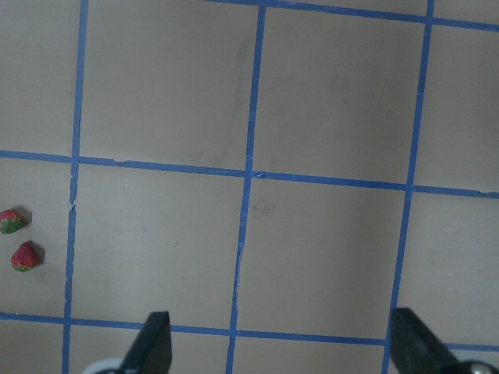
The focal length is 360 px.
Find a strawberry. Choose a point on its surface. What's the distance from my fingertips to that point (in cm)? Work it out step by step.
Where the fingertips would meet: pixel (278, 318), depth ≈ 16.0 cm
Strawberry: pixel (25, 259), depth ≈ 50.3 cm
Ahead = object depth - fingertip depth = 50.3 - 16.0 = 34.3 cm
Right of the fingertips ≈ -32.7 cm
Down from the fingertips ≈ 4.1 cm
Total distance = √(ahead² + right² + down²) = √(34.3² + (-32.7)² + 4.1²) = 47.6 cm
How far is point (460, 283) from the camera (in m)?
0.546
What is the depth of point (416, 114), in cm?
51.9
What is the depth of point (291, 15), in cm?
49.9
